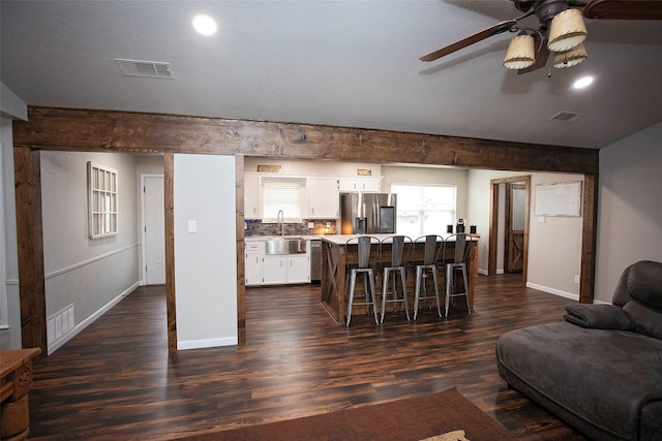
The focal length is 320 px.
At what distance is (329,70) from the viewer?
274 centimetres

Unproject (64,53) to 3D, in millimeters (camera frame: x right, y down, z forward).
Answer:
(-1975, -1243, 2373)

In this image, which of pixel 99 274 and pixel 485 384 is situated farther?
pixel 99 274

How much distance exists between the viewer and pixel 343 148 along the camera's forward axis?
3660mm

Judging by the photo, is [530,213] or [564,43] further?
[530,213]

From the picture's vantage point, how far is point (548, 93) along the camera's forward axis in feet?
11.1

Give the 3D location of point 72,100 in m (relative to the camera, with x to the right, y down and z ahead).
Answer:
(-2.33, -1.08, 2.89)

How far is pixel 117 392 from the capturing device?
8.25 ft

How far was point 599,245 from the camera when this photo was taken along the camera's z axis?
4973 mm

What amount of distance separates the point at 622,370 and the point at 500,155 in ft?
10.1

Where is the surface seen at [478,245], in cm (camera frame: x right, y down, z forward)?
(340, 57, 738)

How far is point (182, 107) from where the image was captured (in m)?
3.07

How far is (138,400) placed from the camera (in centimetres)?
242

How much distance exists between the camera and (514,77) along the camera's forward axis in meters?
3.10

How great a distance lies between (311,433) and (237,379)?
1.04 m

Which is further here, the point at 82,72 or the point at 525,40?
the point at 82,72

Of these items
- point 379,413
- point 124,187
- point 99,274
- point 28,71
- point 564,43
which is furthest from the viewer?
point 124,187

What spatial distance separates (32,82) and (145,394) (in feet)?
8.83

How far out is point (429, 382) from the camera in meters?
2.68

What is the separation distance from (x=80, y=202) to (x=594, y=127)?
260 inches

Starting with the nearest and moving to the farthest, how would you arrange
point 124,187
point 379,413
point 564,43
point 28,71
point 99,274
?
point 564,43 < point 379,413 < point 28,71 < point 99,274 < point 124,187

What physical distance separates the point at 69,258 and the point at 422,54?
4.23m

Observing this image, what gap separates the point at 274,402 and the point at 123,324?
2.68 metres
